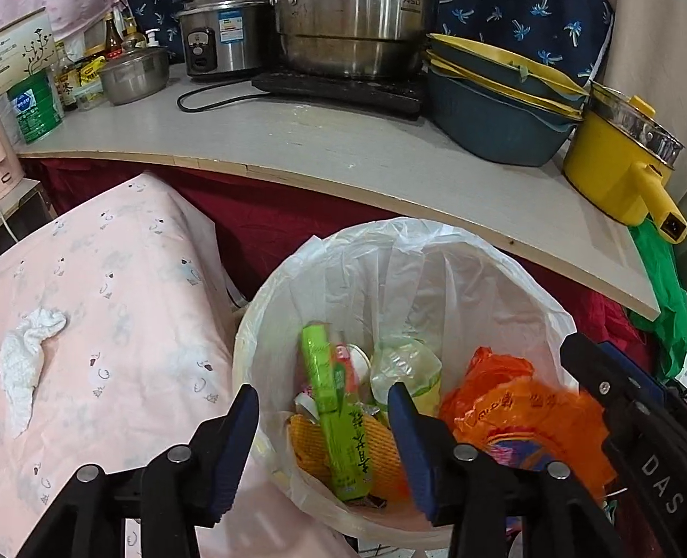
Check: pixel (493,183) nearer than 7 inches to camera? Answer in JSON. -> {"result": false}
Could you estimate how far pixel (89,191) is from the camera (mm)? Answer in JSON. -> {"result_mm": 579}
